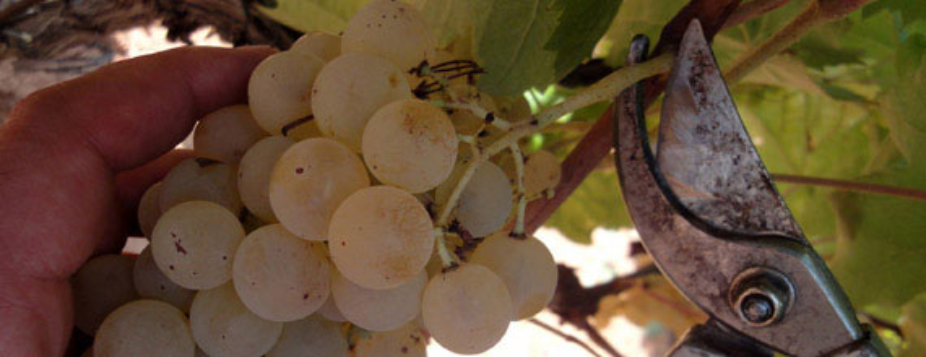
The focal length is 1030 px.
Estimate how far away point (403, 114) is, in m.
0.187
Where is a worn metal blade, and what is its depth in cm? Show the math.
Position in the image: (715, 150)
Edges: (683, 38), (751, 232)
Size in the image = √((751 - 683)² + (232 - 38)²) = 206 px
True size ≈ 4.1 cm
Depth = focal length × true size / size in the image = 1030 × 4.1 / 206 = 20.5 cm
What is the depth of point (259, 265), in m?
0.198
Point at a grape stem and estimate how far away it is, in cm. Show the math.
Position in the image: (553, 116)
Edges: (437, 216), (670, 52)
Size in the image = √((670 - 437)² + (216 - 52)²) = 285 px
True size ≈ 5.6 cm
Depth = focal length × true size / size in the image = 1030 × 5.6 / 285 = 20.2 cm
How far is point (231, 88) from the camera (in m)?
0.245
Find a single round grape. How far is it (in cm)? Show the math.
Position in the image: (314, 185)
Edges: (283, 224), (343, 145)
Size in the image = √((343 - 283)² + (224 - 145)²) = 99 px
True size ≈ 1.9 cm
Depth = focal length × true size / size in the image = 1030 × 1.9 / 99 = 19.8 cm
